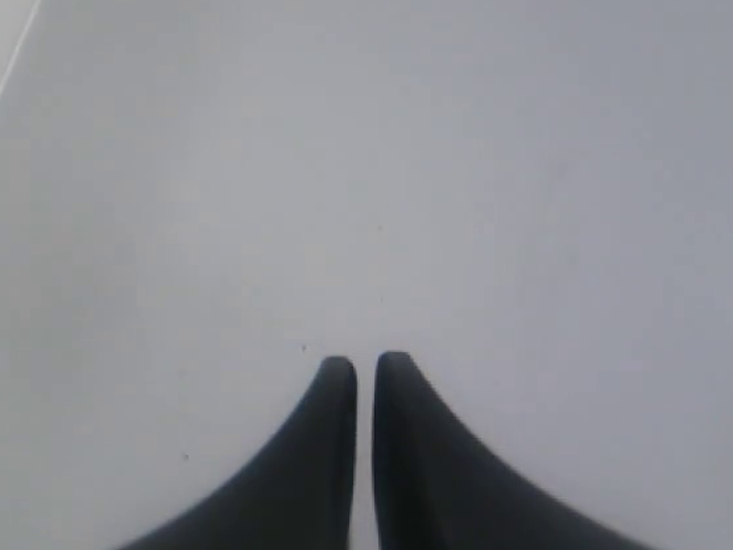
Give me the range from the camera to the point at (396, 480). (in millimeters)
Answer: ~84 mm.
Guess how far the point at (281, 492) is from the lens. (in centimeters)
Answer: ~7.1 cm.
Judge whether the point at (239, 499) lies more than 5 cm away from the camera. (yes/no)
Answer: Yes.
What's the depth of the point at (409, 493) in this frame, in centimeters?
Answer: ~7.4 cm.
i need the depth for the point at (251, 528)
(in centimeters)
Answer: ~6.3 cm.
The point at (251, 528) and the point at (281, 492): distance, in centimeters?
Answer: ~0.9 cm.
